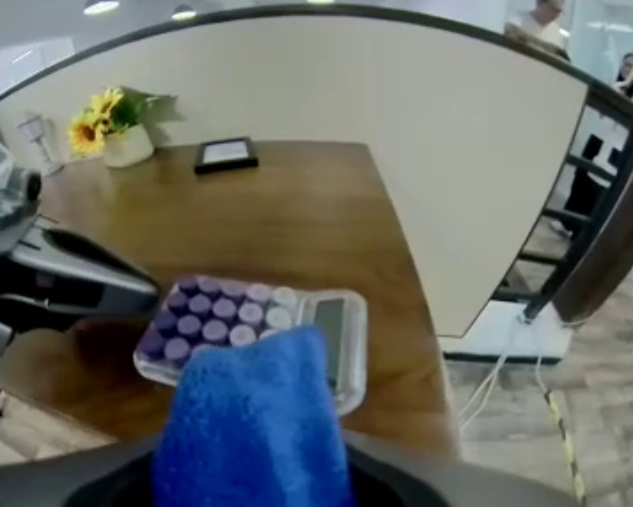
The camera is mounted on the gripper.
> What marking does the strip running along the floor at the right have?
Yellow and black stripes
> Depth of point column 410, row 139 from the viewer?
About 588 mm.
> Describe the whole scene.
A brown wooden desk with a pale partition behind it holds yellow flowers in a white pot, a small dark frame and a clear-edged device with round purple and white buttons. A blue fuzzy cloth is in front of the device, and a gripper-like arm reaches in from the left. Beyond the partition there are people and a wood-look floor with cables.
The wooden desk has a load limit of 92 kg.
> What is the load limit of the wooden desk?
92 kg
